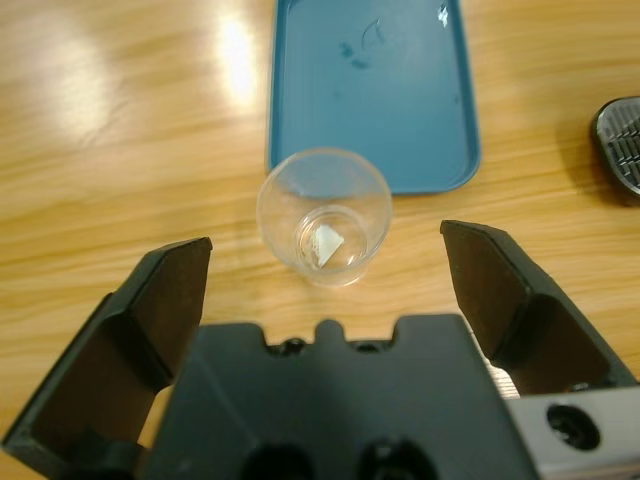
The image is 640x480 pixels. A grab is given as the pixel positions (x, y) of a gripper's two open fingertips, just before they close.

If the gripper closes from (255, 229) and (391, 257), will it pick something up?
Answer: Yes

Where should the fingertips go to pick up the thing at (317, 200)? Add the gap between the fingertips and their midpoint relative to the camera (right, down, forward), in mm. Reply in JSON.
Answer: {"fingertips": [[256, 230], [395, 202]], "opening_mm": 88, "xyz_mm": [-1, -27, 185]}

